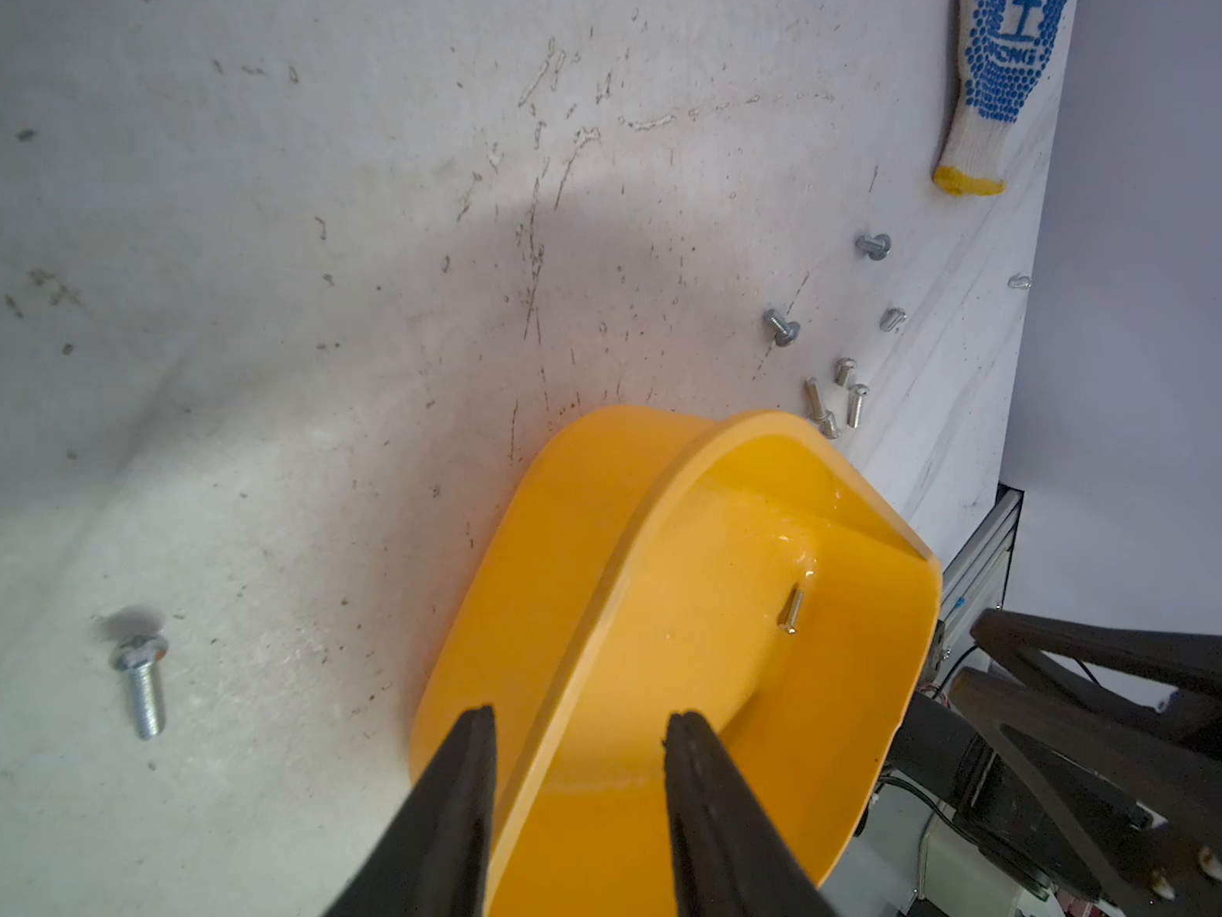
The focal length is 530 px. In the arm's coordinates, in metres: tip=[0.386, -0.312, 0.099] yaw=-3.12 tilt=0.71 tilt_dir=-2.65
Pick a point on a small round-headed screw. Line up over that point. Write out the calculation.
Small round-headed screw: pixel (142, 649)
Where the gripper would land: (545, 699)
Error right in the image ≈ -0.065 m
Error up in the image ≈ 0.006 m
Image right, in the arm's axes = (cos(yaw), sin(yaw)) = (cos(-3.12), sin(-3.12)) = (-1.000, -0.022)
Image up, in the arm's axes = (-sin(yaw), cos(yaw)) = (0.022, -1.000)
Move = error right · image right + error up · image up = -0.065 · (-1.000, -0.022) + 0.006 · (0.022, -1.000) = (0.065, -0.005) m
New position = tip + move = (0.386, -0.312) + (0.065, -0.005) = (0.451, -0.317) m
Length of the move = √(0.065² + (-0.005)²) = 0.065 m
Already lined up (within 0.02 m)? 0.065 ≥ 0.02, so no
